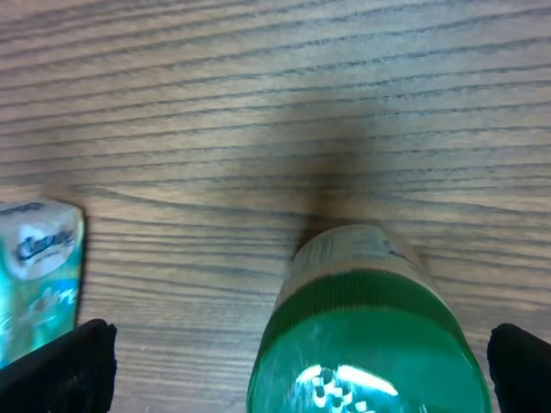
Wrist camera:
Question: If this photo were mirrored side-to-side, on which side of centre would the green-lidded jar at (x=364, y=351) be: left or right?
Answer: left

Question: Want the green-lidded jar at (x=364, y=351) farther from the image centre? Push it from which side, right or left?
Answer: left

